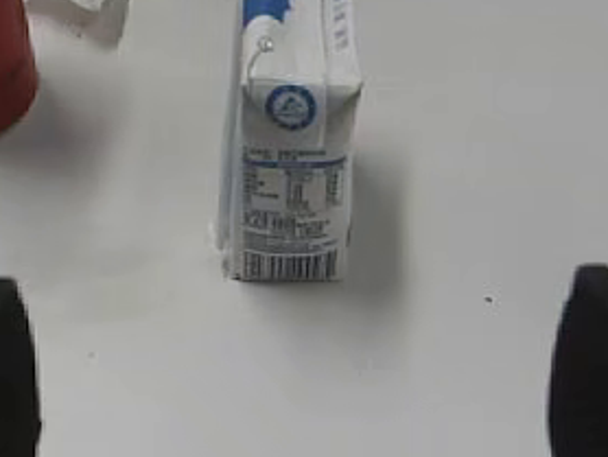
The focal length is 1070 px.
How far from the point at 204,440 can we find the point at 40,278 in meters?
0.079

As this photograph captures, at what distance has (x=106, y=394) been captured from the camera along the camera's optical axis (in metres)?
0.336

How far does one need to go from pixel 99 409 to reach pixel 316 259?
81 millimetres

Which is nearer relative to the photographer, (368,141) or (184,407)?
(184,407)

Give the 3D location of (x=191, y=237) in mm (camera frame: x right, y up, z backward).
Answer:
(-39, -3, -369)

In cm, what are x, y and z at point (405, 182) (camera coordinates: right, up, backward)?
(3.7, 1.7, -38.6)

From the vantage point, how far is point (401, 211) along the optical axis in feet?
1.245

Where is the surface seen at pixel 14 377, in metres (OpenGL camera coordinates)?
(-0.030, -0.015, -0.112)

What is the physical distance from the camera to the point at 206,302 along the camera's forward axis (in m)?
0.355

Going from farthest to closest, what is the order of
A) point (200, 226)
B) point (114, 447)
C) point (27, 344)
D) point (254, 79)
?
1. point (200, 226)
2. point (114, 447)
3. point (254, 79)
4. point (27, 344)

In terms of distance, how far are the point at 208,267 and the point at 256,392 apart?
48 mm

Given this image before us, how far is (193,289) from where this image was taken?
0.358 metres

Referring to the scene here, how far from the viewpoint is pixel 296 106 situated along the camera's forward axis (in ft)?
0.934

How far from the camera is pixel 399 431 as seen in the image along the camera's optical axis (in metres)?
0.333

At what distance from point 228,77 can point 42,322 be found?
12.0 cm

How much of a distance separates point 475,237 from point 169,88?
12.8 cm

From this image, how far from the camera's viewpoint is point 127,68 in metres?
0.410

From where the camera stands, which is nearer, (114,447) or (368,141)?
(114,447)

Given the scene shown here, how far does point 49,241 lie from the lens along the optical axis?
365 millimetres

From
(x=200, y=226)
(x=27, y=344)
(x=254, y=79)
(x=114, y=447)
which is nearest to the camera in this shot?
(x=27, y=344)

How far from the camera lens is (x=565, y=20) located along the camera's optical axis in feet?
1.431

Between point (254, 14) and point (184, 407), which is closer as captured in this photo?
point (254, 14)

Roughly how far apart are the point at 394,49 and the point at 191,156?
0.096 meters
